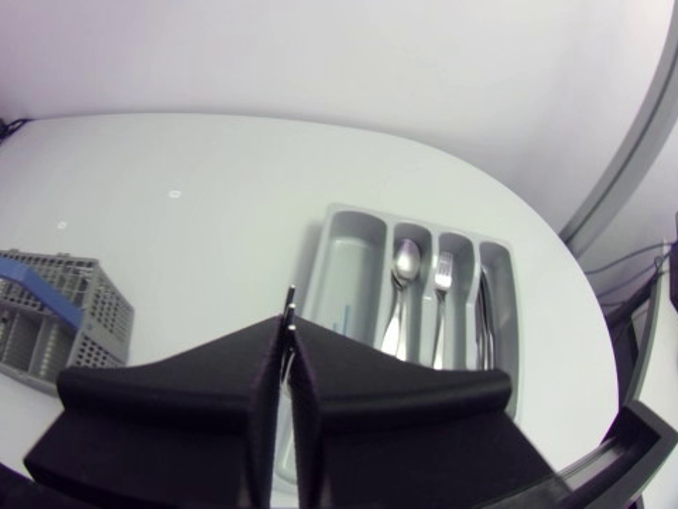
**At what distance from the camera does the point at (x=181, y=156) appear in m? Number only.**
0.547

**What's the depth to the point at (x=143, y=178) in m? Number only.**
0.504

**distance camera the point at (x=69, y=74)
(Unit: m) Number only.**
0.521

